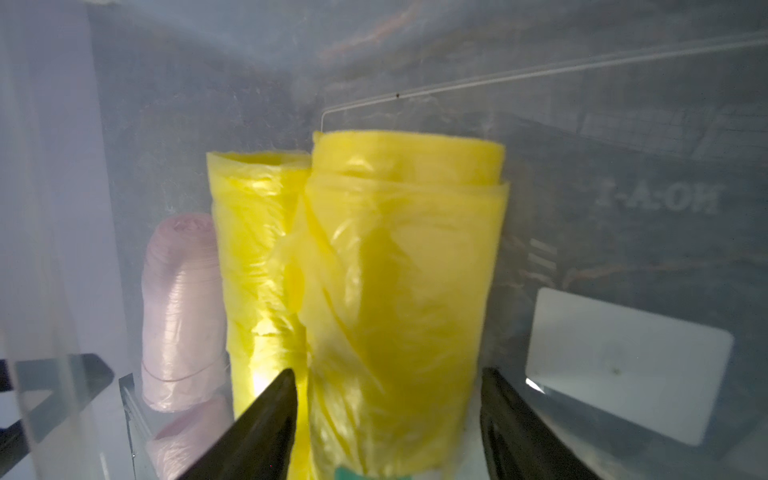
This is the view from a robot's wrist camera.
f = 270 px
[request] Would the yellow roll @ (257, 182) have a bigger row number than the pink roll @ (185, 321) in an image array where row 0 is the top?
[A] yes
[B] no
[reply] B
[request] If a grayscale depth render shows close things white and distant things black, which would be whiter, the yellow roll @ (257, 182) or the pink roll @ (185, 321)?
[A] the pink roll
[B] the yellow roll
[reply] B
[request] Would a student be correct in claiming the camera is closer to the yellow roll @ (257, 182) than to the pink roll @ (185, 321)?
[A] yes
[B] no
[reply] A
[request] Would panning the wrist camera slightly left bring the yellow roll @ (257, 182) nearer the image centre?
[A] yes
[B] no
[reply] A
[request] If the gripper slid straight sideways into the pink roll @ (185, 321), which side of the pink roll @ (185, 321), as the camera sees it, would take the hit, right or left?
[A] right
[B] left
[reply] A
[request] Ignoring the half of the frame that the pink roll @ (185, 321) is in, which half remains to look at, left or right?
[A] right
[B] left
[reply] A
